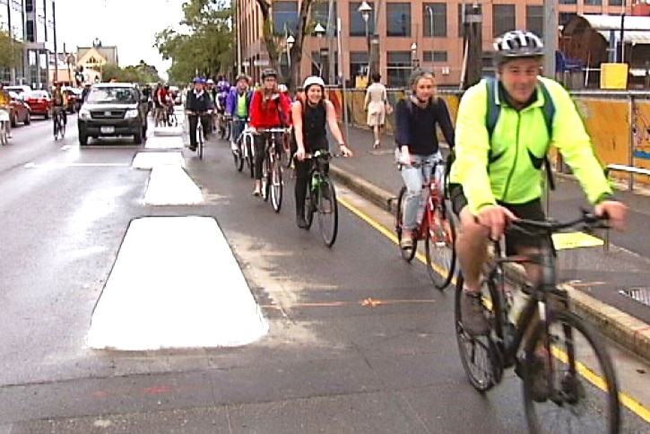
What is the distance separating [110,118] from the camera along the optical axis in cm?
2678

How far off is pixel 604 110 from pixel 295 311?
851 cm

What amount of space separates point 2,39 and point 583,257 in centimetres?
6905

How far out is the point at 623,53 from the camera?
35.6 meters

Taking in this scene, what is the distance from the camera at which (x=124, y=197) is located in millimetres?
14281

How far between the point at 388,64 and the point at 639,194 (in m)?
55.9

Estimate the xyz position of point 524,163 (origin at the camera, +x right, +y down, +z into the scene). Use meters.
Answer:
(1.01, -0.27, 4.64)

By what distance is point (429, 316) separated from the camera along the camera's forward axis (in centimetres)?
698

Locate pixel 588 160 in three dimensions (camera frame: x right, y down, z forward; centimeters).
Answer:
(128, -27, 445)

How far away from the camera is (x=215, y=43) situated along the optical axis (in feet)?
253

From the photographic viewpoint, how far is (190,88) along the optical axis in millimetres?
22328

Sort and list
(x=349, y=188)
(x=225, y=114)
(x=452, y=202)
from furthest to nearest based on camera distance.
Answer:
1. (x=225, y=114)
2. (x=349, y=188)
3. (x=452, y=202)

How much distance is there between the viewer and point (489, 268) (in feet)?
16.1

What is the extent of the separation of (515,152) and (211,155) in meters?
18.8

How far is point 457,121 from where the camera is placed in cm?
466

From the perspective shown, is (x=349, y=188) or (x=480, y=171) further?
(x=349, y=188)

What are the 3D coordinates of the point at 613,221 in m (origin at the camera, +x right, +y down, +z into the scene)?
(1.28, 0.02, 4.07)

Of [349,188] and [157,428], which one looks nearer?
[157,428]

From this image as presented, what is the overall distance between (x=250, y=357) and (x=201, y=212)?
22.3 feet

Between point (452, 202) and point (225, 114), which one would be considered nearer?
point (452, 202)

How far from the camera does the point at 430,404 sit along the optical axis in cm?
511

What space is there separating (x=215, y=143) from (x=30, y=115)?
76.7 feet

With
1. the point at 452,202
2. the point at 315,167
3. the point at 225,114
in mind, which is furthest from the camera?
the point at 225,114
